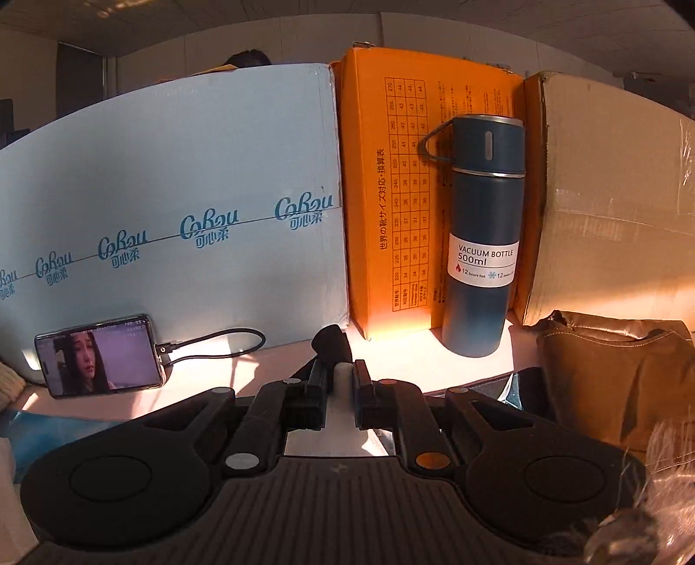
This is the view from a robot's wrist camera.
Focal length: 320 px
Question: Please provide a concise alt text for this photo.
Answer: A gripper faces a work surface holding a smartphone playing a video, a dark blue bottle, and several boxes.

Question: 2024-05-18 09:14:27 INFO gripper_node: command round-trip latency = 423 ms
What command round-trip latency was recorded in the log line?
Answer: The recorded command round-trip latency was 423 ms.

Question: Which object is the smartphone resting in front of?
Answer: The smartphone is resting in front of the light blue box.

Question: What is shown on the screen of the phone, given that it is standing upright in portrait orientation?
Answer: The phone is in fact in landscape orientation, and its screen shows a person with long dark hair.

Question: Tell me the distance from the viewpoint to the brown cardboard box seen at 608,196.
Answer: approximately 23.6 centimeters

